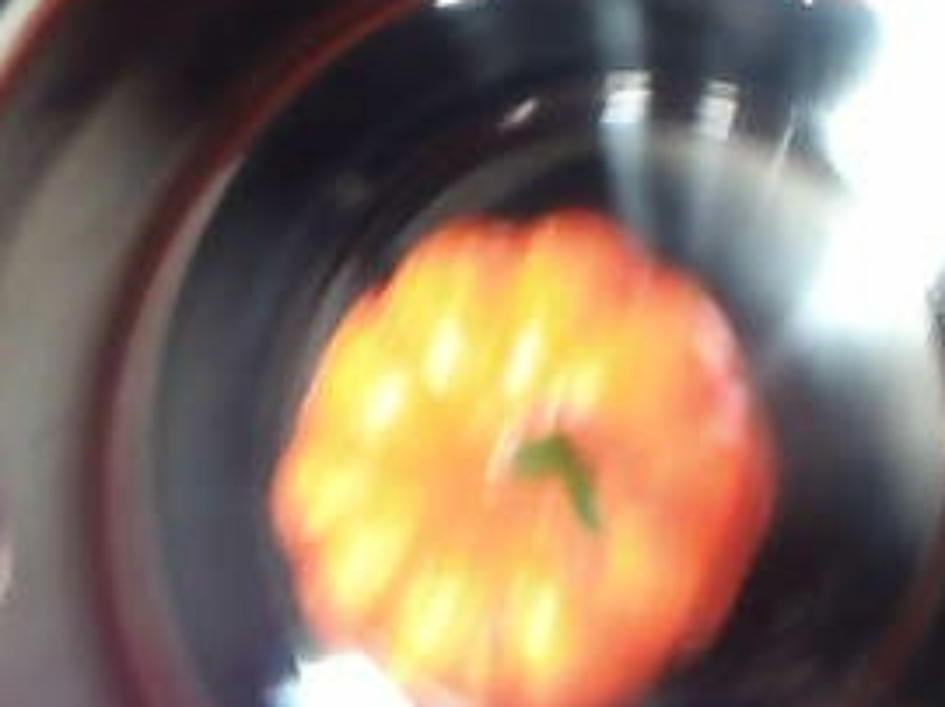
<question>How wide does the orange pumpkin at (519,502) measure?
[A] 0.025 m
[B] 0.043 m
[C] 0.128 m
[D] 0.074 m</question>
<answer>[D] 0.074 m</answer>
